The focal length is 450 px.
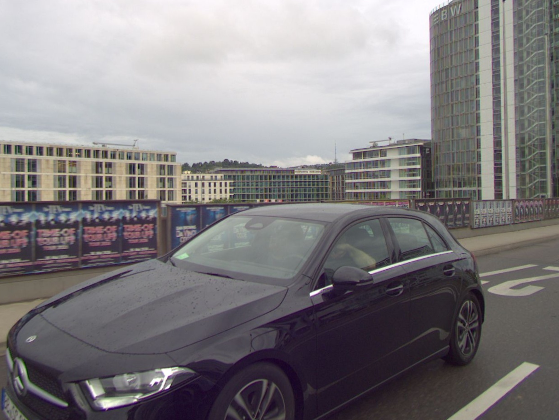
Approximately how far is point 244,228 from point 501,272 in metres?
7.11

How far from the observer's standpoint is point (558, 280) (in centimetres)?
870

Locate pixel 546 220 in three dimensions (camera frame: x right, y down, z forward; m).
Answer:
(11.50, 0.39, 21.58)

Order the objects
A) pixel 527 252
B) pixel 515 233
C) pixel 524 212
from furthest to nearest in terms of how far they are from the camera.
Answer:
pixel 524 212 > pixel 515 233 > pixel 527 252

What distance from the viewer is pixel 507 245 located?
13645 millimetres

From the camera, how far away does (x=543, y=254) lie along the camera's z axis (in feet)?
39.9

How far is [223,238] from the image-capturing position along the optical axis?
4.05 meters

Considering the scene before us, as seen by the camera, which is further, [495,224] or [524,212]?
[524,212]

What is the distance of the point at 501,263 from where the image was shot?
35.4ft

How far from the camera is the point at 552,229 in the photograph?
1864 cm

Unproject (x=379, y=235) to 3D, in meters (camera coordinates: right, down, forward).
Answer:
(1.10, 0.28, 5.36)

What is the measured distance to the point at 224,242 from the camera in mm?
4018

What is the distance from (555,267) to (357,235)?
26.8ft

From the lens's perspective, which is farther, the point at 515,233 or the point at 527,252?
the point at 515,233

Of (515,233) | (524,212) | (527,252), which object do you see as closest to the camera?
(527,252)

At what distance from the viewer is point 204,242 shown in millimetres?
3940

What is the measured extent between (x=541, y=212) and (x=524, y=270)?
12.9 m

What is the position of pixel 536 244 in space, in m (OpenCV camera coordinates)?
(7.53, 0.97, 14.70)

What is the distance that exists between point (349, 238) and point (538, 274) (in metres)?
6.84

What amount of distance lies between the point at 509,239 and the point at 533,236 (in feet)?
5.61

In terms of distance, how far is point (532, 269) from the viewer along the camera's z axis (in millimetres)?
9900

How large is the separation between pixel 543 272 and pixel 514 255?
2.45 meters
